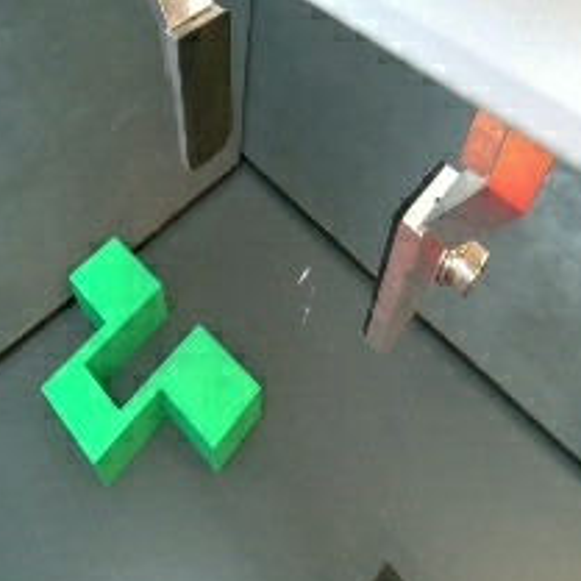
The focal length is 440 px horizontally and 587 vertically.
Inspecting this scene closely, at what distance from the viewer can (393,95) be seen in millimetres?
371

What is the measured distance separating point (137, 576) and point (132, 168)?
24.4cm

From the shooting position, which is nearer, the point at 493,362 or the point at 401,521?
the point at 401,521

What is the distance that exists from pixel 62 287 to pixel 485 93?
343 millimetres

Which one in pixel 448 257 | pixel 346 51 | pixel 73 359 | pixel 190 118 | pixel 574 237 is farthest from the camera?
pixel 346 51

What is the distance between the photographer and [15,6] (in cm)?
31.4

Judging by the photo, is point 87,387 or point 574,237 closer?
point 87,387

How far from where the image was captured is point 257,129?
0.433 m

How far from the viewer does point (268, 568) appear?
0.264 m

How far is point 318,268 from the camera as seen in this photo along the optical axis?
38.3 centimetres

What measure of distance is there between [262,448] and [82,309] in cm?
17.3

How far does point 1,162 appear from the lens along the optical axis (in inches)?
12.23

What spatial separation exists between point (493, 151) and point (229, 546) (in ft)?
0.778

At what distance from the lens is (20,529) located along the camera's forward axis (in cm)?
26.1

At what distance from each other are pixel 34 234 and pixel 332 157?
0.827ft

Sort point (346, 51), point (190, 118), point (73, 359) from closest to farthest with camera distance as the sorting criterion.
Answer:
point (190, 118)
point (73, 359)
point (346, 51)

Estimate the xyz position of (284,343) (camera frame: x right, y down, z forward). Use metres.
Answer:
(-0.005, 0.031, 0.344)

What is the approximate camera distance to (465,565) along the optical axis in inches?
10.77

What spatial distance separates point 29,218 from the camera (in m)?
0.322

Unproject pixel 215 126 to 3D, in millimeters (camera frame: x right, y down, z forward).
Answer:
(-29, -47, 168)

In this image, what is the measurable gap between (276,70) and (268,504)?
299 millimetres

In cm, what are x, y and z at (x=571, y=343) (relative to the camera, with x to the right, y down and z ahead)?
(19.3, 2.8, 31.1)

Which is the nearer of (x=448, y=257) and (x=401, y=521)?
(x=448, y=257)
